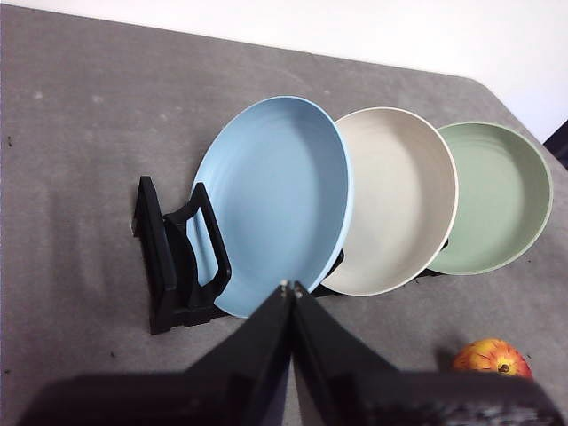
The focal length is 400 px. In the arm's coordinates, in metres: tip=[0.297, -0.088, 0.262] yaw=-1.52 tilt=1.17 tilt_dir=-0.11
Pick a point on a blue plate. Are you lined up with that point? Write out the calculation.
Blue plate: pixel (275, 172)
Going straight down, the gripper lands: below the picture
Gap right in the picture ≈ 0.033 m
Gap up in the picture ≈ 0.227 m
Picture right, in the arm's axes = (cos(yaw), sin(yaw)) = (cos(-1.52), sin(-1.52)) = (0.051, -0.999)
Picture up, in the arm's axes = (-sin(yaw), cos(yaw)) = (0.999, 0.051)
Move = gap right × picture right + gap up × picture up = 0.033 × (0.051, -0.999) + 0.227 × (0.999, 0.051) = (0.228, -0.021) m
Goal = tip + move = (0.297, -0.088) + (0.228, -0.021) = (0.525, -0.109) m
Distance to move = √(0.228² + (-0.021)²) = 0.229 m
Lined up (within 0.02 m)? 0.229 ≥ 0.02, so no
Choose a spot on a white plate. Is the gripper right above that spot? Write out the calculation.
White plate: pixel (405, 175)
Going straight down, the gripper lands: below the picture
Gap right in the picture ≈ 0.164 m
Gap up in the picture ≈ 0.244 m
Picture right, in the arm's axes = (cos(yaw), sin(yaw)) = (cos(-1.52), sin(-1.52)) = (0.051, -0.999)
Picture up, in the arm's axes = (-sin(yaw), cos(yaw)) = (0.999, 0.051)
Move = gap right × picture right + gap up × picture up = 0.164 × (0.051, -0.999) + 0.244 × (0.999, 0.051) = (0.252, -0.151) m
Goal = tip + move = (0.297, -0.088) + (0.252, -0.151) = (0.549, -0.239) m
Distance to move = √(0.252² + (-0.151)²) = 0.294 m
Lined up (within 0.02 m)? 0.294 ≥ 0.02, so no
